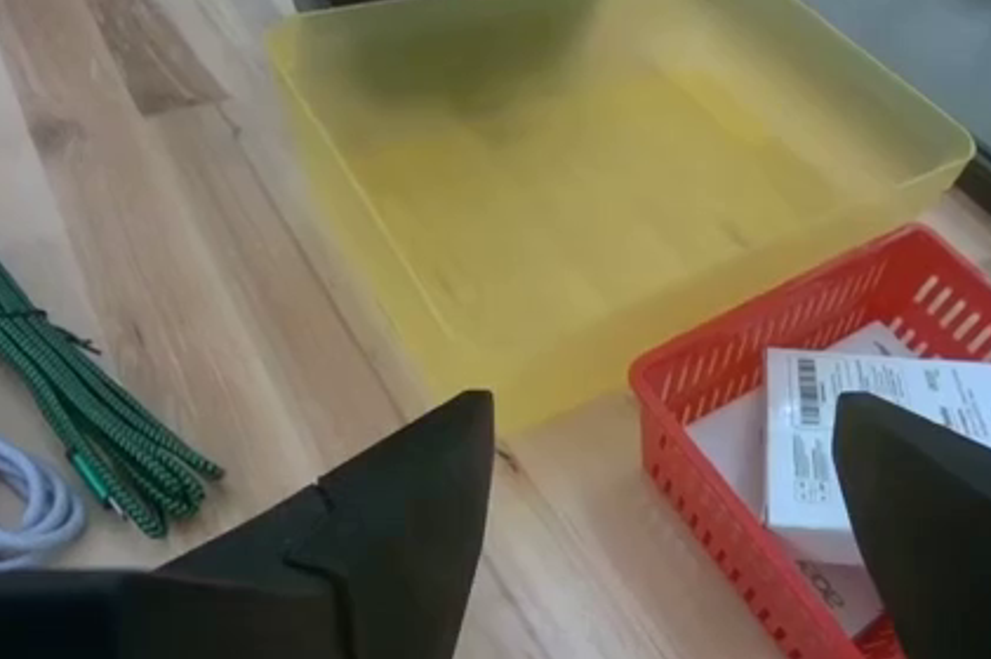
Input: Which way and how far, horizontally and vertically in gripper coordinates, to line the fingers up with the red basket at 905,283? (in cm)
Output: Right 12 centimetres, down 5 centimetres
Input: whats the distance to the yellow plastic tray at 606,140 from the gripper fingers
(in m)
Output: 0.30 metres
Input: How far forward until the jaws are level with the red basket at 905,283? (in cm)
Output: 20 centimetres
